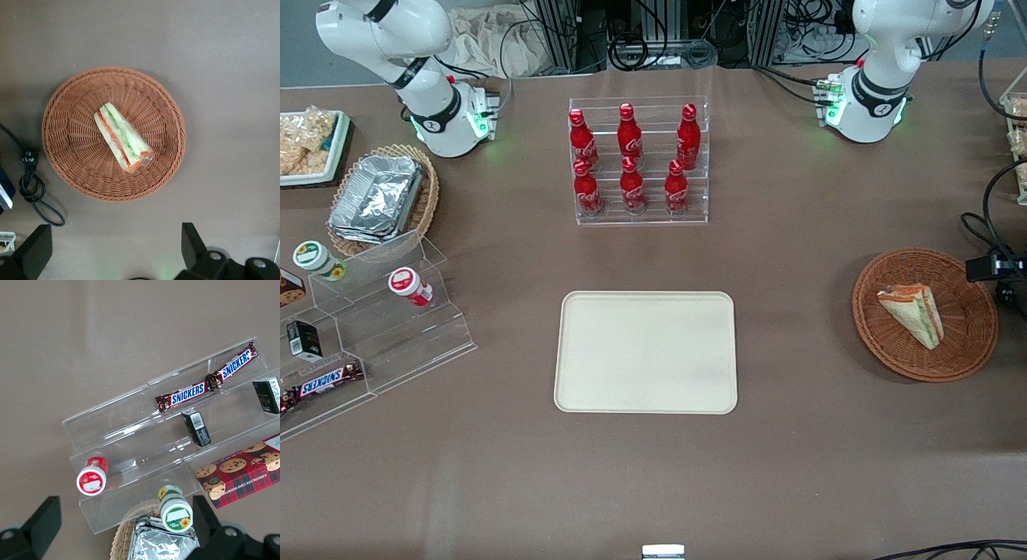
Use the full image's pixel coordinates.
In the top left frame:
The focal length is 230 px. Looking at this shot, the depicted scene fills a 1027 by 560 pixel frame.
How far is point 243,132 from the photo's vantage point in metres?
0.506

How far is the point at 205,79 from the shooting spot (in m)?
0.469

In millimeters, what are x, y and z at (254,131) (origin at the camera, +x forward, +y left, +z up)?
(505, -262, 18)

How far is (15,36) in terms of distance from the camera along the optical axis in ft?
1.490

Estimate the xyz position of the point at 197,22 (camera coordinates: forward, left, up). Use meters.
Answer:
(0.434, -0.112, 0.228)

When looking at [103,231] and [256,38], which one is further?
[103,231]

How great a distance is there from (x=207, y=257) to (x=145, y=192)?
40.7 cm

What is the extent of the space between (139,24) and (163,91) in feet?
0.461

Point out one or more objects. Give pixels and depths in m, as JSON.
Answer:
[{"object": "round wicker basket", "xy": [77, 168], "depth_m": 0.520}]

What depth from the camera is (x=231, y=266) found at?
9.8 centimetres

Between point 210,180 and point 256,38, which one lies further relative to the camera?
point 210,180

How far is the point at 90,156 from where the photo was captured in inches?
20.60

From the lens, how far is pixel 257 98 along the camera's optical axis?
0.479 metres

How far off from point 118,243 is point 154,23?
1.804 feet

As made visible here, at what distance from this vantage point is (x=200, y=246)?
0.117 metres

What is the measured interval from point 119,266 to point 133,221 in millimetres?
169

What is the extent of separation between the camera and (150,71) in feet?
1.531

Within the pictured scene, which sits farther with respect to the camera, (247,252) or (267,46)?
(247,252)
